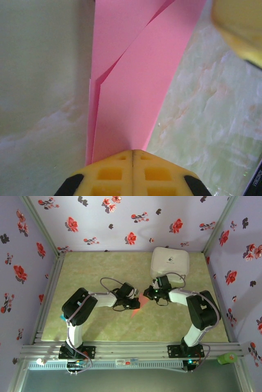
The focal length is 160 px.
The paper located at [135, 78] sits 1.6 inches from the gripper's fingertips.
